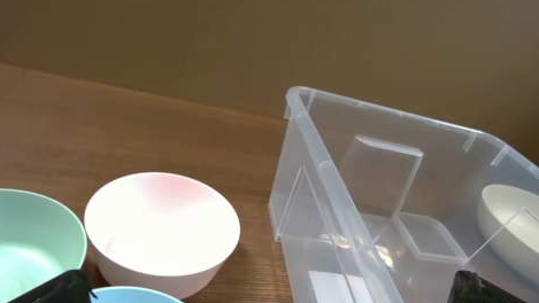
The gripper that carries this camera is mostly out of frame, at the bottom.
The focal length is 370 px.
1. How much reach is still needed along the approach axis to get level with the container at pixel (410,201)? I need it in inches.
13.3 in
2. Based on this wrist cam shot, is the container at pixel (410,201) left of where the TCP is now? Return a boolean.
False
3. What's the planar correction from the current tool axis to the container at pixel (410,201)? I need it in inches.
Right: 7.1 in, then down: 7.5 in
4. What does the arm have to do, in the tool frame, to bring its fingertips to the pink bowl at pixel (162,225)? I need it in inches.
Left: 4.0 in, then down: 5.3 in, then forward: 8.2 in
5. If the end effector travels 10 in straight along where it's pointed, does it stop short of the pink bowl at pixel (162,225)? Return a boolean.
False
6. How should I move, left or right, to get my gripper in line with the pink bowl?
Left
